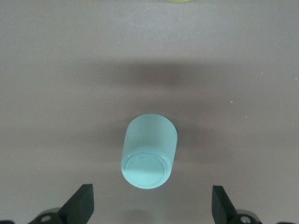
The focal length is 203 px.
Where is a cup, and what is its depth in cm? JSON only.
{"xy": [147, 152], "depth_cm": 21.7}
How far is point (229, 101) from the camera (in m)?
0.283
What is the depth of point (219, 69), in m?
0.268
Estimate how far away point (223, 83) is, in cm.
27.4
